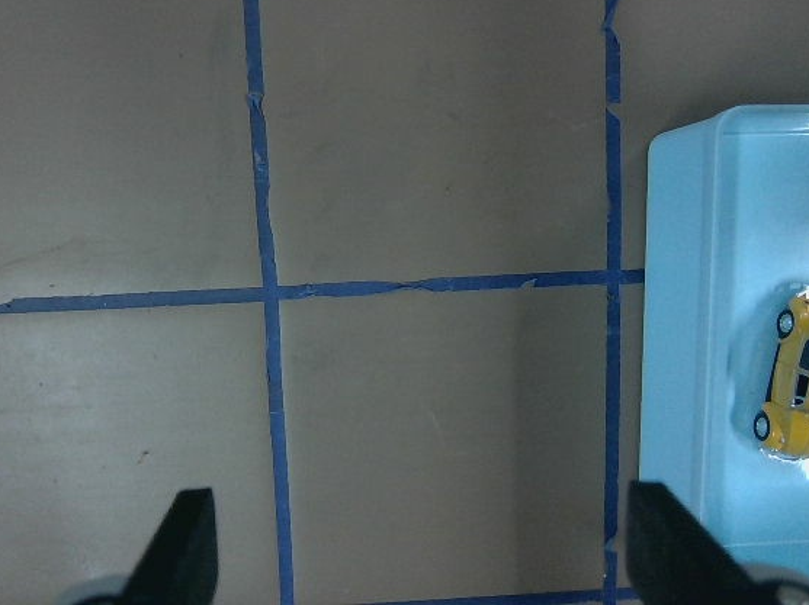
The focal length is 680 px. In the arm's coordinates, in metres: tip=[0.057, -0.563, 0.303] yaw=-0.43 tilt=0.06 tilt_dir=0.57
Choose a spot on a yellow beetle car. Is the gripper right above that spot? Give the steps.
Yellow beetle car: at (790, 424)
Where the gripper would land: (371, 313)
Offset right in the picture: about 0.280 m
Offset up in the picture: about -0.080 m
Picture right, in the arm's axes = (cos(yaw), sin(yaw)) = (cos(-0.43), sin(-0.43)) = (0.909, -0.417)
Picture up, in the arm's axes = (-sin(yaw), cos(yaw)) = (0.417, 0.909)
Move = offset right * picture right + offset up * picture up = 0.280 * (0.909, -0.417) + (-0.080) * (0.417, 0.909) = (0.221, -0.189) m
Target = tip + move = (0.057, -0.563) + (0.221, -0.189) = (0.278, -0.752) m
Distance to move = sqrt(0.221^2 + (-0.189)^2) = 0.291 m
Lined up (within 0.02 m)? 0.291 >= 0.02, so no
